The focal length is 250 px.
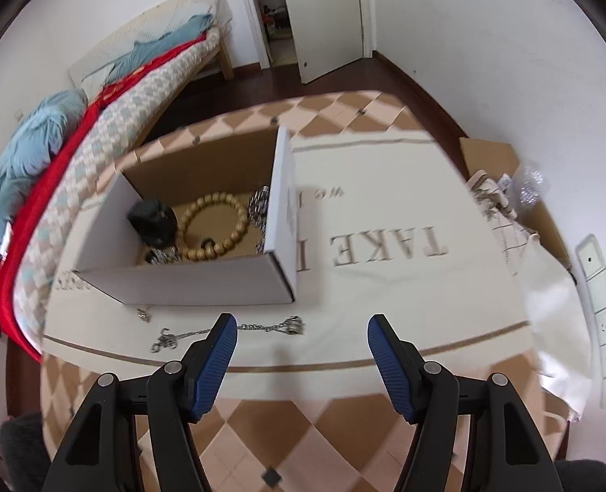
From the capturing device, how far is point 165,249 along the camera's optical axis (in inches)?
8.70

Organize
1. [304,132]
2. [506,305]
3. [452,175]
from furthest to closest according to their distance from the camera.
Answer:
[304,132]
[452,175]
[506,305]

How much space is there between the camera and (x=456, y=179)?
224mm

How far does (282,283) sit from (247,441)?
0.116m

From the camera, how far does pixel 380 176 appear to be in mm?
235

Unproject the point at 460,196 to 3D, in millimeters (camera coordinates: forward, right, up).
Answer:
(211, 160, 51)

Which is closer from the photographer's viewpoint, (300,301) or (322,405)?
(322,405)

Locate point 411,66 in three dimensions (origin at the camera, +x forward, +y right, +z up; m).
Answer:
(1.106, 0.661, 1.105)

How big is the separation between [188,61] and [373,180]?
1213 millimetres

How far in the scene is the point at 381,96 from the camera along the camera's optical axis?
1.080ft

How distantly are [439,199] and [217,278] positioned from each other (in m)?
0.207

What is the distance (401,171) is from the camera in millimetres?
236

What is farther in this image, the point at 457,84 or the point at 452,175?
the point at 457,84

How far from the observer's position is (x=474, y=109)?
707 mm

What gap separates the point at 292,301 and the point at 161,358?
0.123 metres

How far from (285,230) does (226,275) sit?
45mm

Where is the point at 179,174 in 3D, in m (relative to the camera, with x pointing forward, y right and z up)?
(0.217, -0.122, 0.072)

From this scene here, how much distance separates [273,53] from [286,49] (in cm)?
17.3

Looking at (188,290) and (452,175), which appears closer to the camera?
(188,290)

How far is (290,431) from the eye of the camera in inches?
5.14

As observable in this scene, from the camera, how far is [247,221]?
219 mm

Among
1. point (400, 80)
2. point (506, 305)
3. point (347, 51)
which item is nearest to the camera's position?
point (506, 305)

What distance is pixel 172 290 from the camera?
15.8 cm
